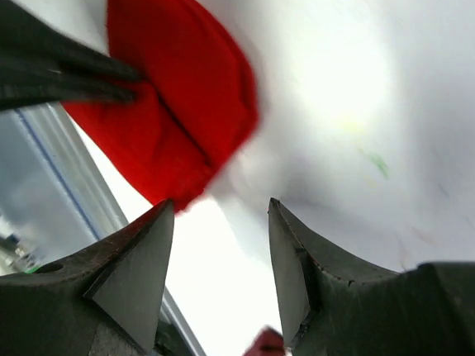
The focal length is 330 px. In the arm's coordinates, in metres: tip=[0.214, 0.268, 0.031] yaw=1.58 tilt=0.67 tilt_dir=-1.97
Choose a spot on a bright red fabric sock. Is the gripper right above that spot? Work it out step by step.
Bright red fabric sock: pixel (168, 141)
Going straight down, the gripper lands at: (244, 185)
Gap right in the picture ≈ -0.027 m
Gap up in the picture ≈ 0.027 m
Picture right, in the arm's axes = (cos(yaw), sin(yaw)) = (cos(1.58), sin(1.58)) = (-0.009, 1.000)
Picture up, in the arm's axes = (-sin(yaw), cos(yaw)) = (-1.000, -0.009)
Move = gap right × picture right + gap up × picture up = -0.027 × (-0.009, 1.000) + 0.027 × (-1.000, -0.009) = (-0.027, -0.027) m
Goal = tip + move = (0.214, 0.268) + (-0.027, -0.027) = (0.187, 0.241) m
Distance to move = √((-0.027)² + (-0.027)²) = 0.038 m
Lined up (within 0.02 m)? 0.038 ≥ 0.02, so no
